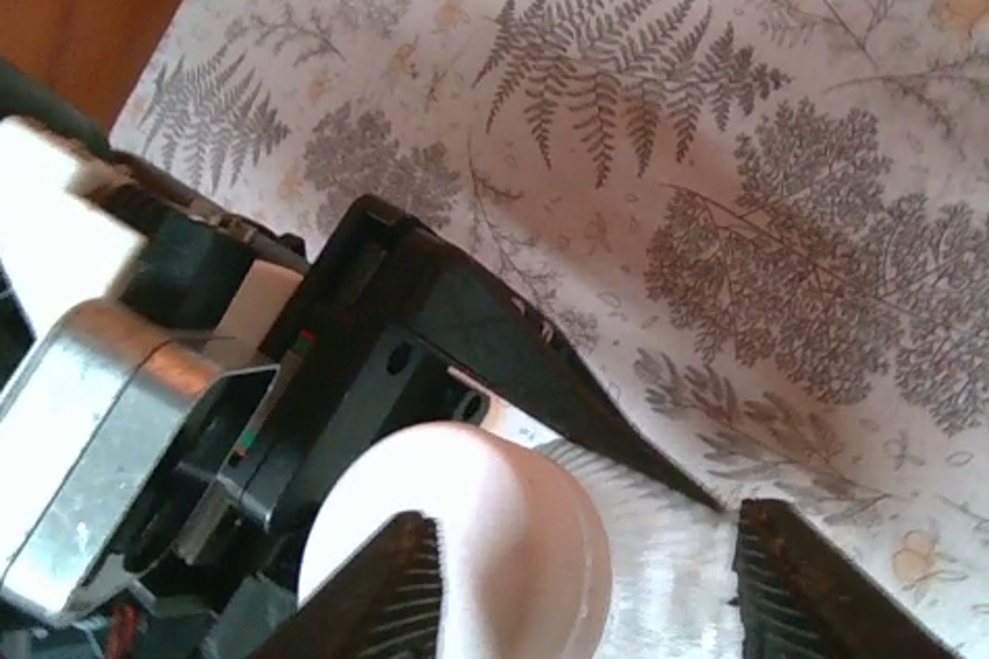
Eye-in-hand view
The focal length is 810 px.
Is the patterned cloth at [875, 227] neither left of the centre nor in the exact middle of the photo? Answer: yes
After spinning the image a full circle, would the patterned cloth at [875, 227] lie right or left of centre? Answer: right
